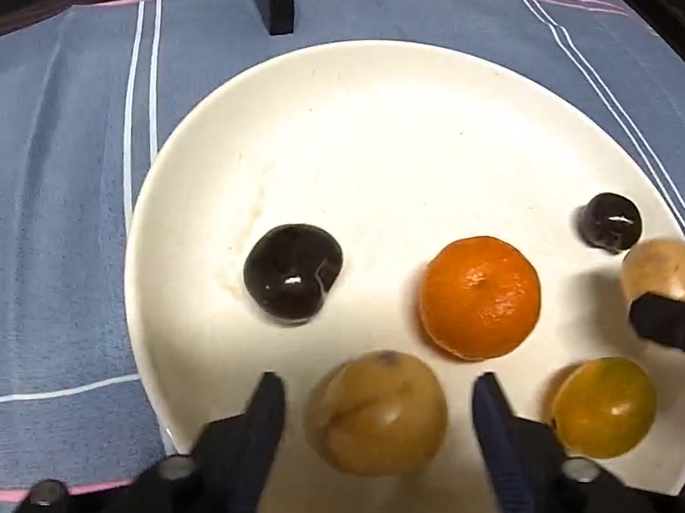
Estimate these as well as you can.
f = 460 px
Of the pair the tan round fruit at (378, 415) and the tangerine at (481, 291), the one farther out is the tangerine.
Edge to edge, the tangerine at (481, 291) spans 0.044 meters.
Measured point to point, the white oval plate at (398, 147) and the tangerine at (481, 291) are 0.098 meters apart.
Of the yellow fruit at (605, 408) and the white oval plate at (398, 147), the more remote from the camera is the white oval plate.
The segment joining the tan round fruit at (378, 415) and the yellow fruit at (605, 408) has a length of 0.081 meters.
